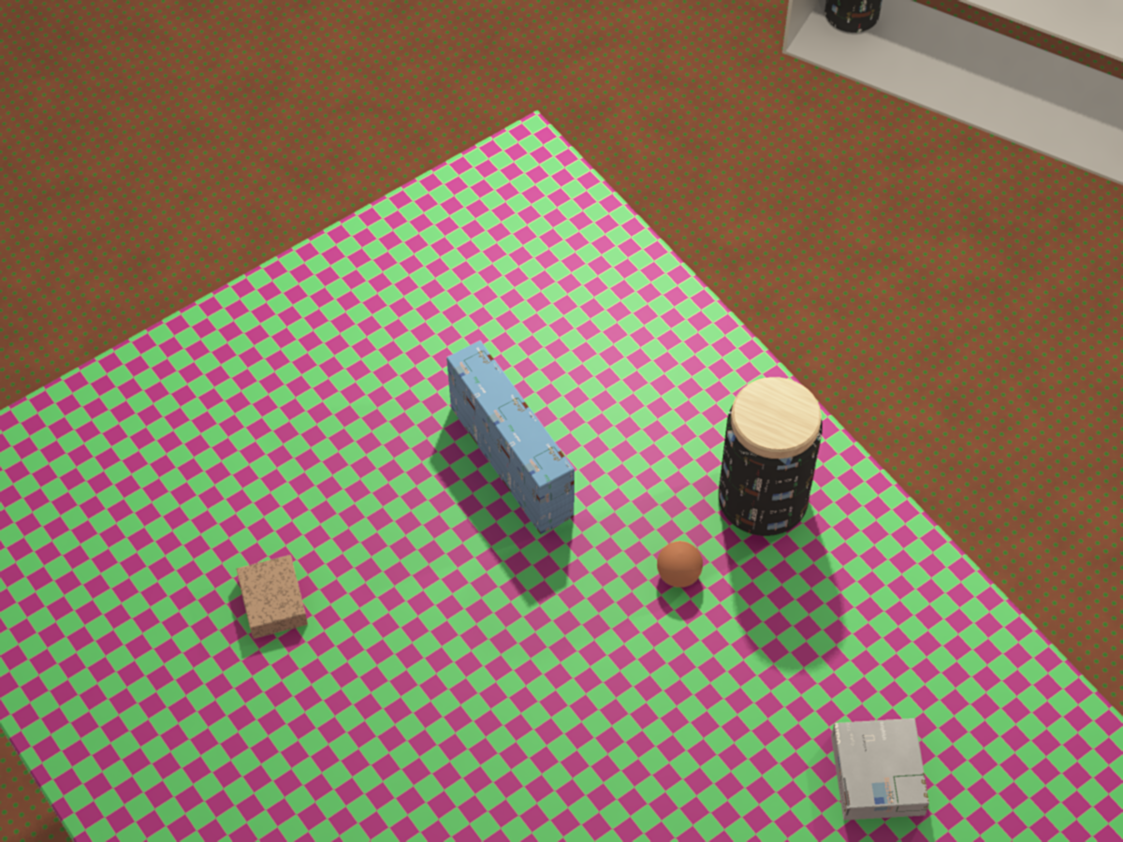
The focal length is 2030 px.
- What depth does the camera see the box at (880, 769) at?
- 1.76 meters
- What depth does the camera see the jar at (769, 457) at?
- 1.80 meters
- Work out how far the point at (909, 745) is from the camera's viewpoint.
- 1.77 meters
